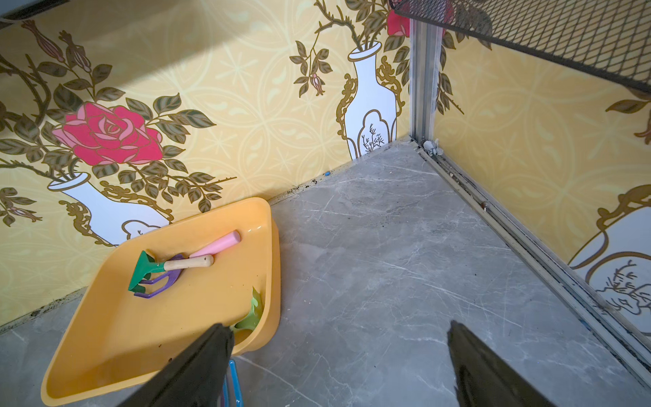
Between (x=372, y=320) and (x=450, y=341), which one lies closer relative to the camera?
(x=450, y=341)

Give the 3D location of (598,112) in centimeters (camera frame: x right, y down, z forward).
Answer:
(31.1, -10.1, 26.6)

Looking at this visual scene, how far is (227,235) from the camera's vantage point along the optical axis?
0.471 metres

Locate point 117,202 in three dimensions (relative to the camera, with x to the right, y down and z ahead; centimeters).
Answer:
(-43.2, -0.4, 45.9)

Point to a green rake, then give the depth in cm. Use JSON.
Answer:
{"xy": [143, 269], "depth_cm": 44.7}

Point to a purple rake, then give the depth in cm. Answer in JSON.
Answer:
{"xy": [174, 275], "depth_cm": 46.7}

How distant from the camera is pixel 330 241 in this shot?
1.415ft

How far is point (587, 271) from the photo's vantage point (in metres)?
0.310

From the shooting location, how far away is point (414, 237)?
1.303ft

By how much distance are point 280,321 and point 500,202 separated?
1.378ft

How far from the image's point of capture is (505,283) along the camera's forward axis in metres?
0.324

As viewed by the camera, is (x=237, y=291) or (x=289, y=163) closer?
(x=237, y=291)

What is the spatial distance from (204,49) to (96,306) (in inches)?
18.25

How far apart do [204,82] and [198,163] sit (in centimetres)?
15.3

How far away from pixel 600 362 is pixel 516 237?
15.7 centimetres

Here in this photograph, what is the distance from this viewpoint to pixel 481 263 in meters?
0.347

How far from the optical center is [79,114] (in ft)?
1.166

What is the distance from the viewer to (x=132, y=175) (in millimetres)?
436
